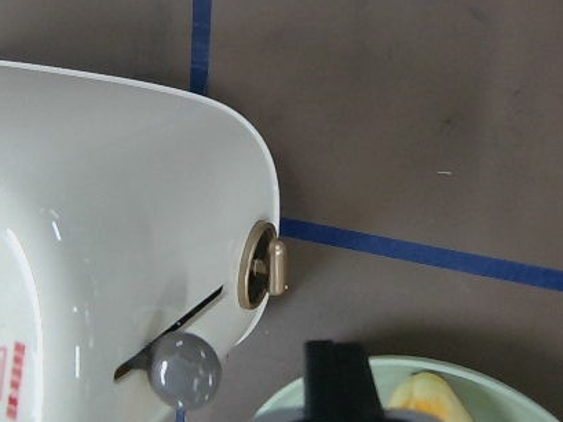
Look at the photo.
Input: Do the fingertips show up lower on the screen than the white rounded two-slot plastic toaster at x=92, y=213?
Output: Yes.
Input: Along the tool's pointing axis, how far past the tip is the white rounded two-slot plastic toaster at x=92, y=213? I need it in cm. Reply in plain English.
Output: Only counting the approach direction, the white rounded two-slot plastic toaster at x=92, y=213 is forward of the fingertip plane by 2.7cm.
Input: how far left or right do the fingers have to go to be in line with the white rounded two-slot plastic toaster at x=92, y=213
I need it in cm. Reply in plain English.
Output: With respect to the gripper tips, the lateral displacement of the white rounded two-slot plastic toaster at x=92, y=213 is 6.7cm to the left.
